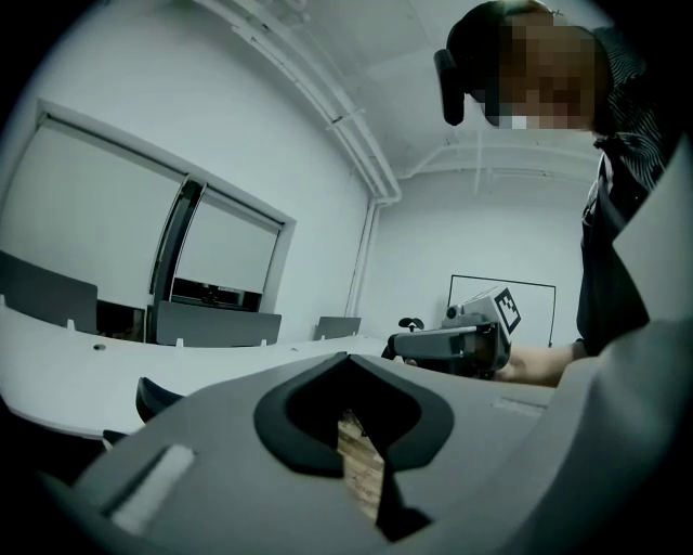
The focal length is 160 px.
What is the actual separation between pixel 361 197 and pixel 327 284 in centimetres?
134.9

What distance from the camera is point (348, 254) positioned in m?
2.059

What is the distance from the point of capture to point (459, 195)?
6.585ft

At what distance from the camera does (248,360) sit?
2.727 ft

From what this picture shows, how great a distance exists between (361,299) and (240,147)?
2109 millimetres

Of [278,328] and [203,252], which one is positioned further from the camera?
[278,328]

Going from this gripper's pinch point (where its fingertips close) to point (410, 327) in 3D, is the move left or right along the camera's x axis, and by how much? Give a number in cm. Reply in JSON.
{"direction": "right", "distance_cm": 56.8}

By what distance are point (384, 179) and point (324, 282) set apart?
1819mm

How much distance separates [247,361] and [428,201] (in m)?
2.849

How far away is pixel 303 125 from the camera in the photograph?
1240 millimetres

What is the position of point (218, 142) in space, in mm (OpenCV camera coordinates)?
(-836, -856, 719)

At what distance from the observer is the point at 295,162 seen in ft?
4.116

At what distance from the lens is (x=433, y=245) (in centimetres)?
207.4

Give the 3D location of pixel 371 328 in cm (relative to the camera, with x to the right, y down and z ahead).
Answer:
(35.9, 78.1, 222.2)

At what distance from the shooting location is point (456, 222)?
197.1cm

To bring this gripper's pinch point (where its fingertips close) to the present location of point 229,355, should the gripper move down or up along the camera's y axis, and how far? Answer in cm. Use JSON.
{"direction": "down", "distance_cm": 44.0}

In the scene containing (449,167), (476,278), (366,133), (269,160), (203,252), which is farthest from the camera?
(449,167)

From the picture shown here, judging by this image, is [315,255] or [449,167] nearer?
[315,255]

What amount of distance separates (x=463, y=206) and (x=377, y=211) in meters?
1.308

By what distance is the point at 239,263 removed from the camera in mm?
1153

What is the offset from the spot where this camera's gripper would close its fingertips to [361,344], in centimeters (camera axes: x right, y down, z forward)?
(16.0, 76.1, 168.3)

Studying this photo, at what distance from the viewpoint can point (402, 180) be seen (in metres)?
2.549

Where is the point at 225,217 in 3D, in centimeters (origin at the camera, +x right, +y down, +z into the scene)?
(-89.3, -41.8, 101.0)

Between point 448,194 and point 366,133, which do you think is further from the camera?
point 448,194

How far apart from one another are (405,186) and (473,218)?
1212 millimetres

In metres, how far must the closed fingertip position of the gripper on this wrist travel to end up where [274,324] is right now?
1.238

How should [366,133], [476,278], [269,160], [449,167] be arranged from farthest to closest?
[449,167], [476,278], [366,133], [269,160]
